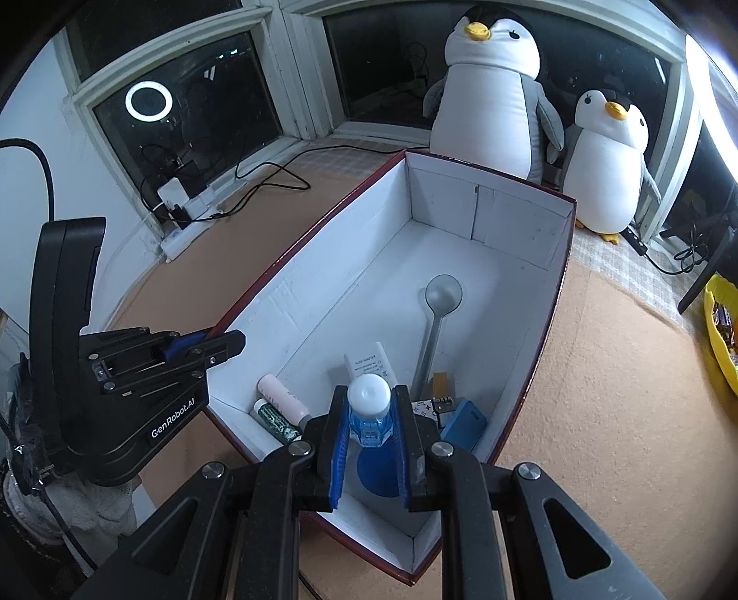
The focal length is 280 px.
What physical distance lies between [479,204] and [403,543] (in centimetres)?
31.3

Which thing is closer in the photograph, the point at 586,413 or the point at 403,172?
the point at 586,413

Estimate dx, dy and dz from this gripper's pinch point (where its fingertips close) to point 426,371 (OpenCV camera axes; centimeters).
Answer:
(4.8, 0.8, 11.3)

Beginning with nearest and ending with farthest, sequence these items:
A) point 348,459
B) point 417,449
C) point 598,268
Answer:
1. point 417,449
2. point 348,459
3. point 598,268

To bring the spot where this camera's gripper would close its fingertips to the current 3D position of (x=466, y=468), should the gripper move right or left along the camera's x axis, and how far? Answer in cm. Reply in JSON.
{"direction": "right", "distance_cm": 2.5}

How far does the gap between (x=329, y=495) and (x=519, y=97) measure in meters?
0.410

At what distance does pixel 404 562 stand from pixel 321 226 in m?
0.234

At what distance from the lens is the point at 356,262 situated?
291 millimetres

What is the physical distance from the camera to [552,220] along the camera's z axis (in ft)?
0.745

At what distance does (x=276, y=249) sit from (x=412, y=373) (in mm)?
246

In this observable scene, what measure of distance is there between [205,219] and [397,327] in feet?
1.288

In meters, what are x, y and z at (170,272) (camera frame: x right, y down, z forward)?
(-0.334, -0.080, 0.387)

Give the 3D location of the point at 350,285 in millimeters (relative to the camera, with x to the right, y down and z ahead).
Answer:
(-21, -37, 302)

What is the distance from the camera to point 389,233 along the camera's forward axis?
0.319 m

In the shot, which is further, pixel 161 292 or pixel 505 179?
pixel 161 292

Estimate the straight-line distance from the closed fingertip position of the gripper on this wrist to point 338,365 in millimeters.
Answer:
133

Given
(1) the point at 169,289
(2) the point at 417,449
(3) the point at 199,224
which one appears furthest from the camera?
(3) the point at 199,224

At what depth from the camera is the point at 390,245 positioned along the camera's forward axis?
0.328 meters

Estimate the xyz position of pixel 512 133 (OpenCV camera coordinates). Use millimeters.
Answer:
(180, -237, 271)

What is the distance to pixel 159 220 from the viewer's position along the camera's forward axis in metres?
0.400

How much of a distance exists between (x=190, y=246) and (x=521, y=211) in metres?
0.499

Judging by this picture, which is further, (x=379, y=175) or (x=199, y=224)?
(x=199, y=224)

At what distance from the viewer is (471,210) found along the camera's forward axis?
28.5 centimetres

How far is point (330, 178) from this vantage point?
444mm

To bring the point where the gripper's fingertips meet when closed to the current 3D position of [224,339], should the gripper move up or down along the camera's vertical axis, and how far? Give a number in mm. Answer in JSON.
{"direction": "up", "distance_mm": 23}

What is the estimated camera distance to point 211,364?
0.521 ft

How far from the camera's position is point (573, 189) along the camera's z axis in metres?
0.279
